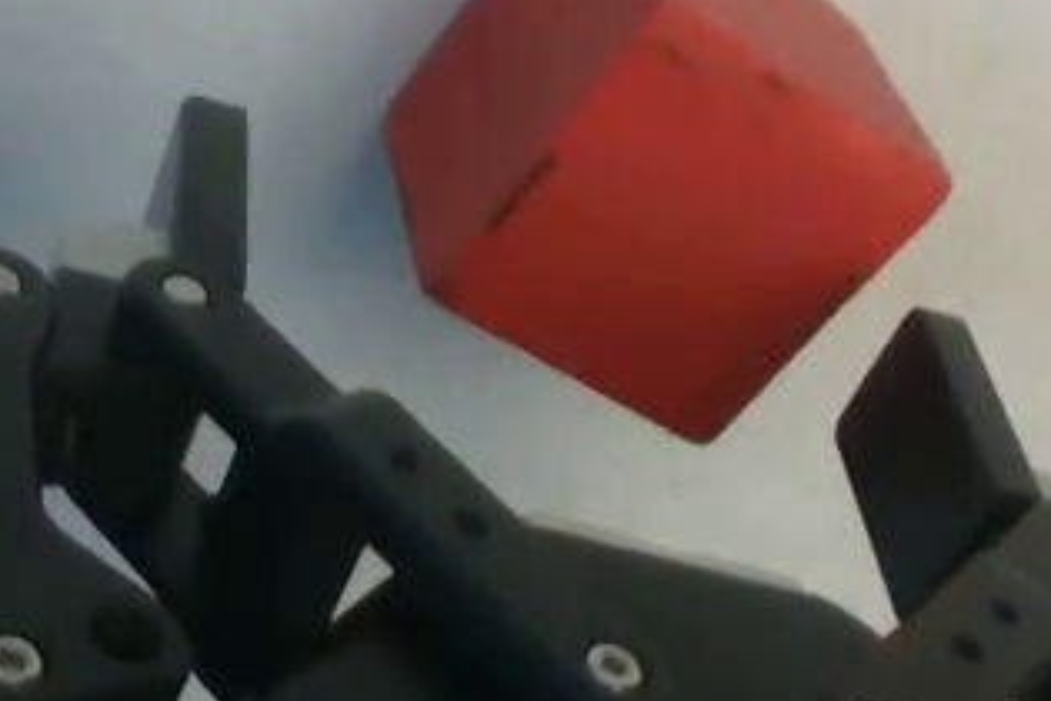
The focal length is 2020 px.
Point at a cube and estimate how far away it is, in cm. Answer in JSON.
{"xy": [662, 145], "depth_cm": 24.5}
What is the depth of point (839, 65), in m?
0.261
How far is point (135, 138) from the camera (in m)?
0.297
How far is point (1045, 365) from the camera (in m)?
0.336
